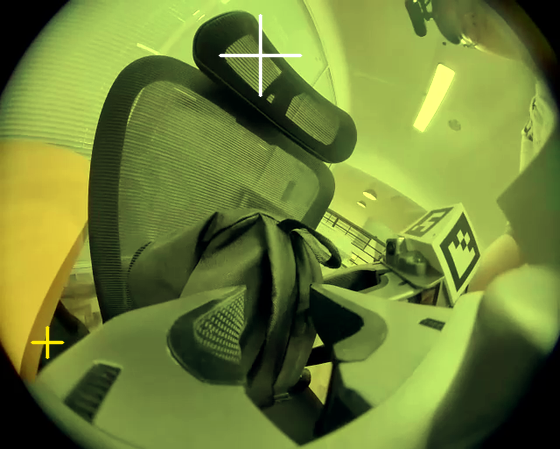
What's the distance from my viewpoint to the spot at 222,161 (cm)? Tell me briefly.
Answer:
About 21.9 centimeters from the camera.
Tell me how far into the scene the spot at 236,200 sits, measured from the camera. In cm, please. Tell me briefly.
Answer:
The depth is 26.6 centimeters.
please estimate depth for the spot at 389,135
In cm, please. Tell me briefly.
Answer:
Depth: 206.4 centimeters.
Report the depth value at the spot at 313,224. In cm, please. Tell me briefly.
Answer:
About 37.5 centimeters.
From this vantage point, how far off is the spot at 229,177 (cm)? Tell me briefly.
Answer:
Around 24.1 centimeters.
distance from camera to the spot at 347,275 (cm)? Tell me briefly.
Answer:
Looks like 15.1 centimeters.
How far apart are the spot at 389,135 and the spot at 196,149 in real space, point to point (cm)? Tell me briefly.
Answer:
Roughly 362.7 centimeters.
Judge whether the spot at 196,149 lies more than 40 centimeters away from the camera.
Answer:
No
